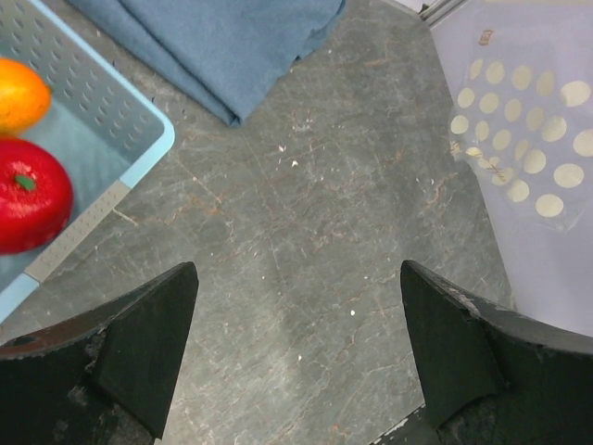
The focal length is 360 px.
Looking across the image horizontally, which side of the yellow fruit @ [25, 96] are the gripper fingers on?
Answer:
right
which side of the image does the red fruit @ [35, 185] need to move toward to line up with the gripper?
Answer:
right
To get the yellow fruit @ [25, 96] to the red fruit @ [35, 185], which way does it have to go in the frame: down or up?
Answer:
down
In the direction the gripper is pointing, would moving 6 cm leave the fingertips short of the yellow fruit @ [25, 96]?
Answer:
yes
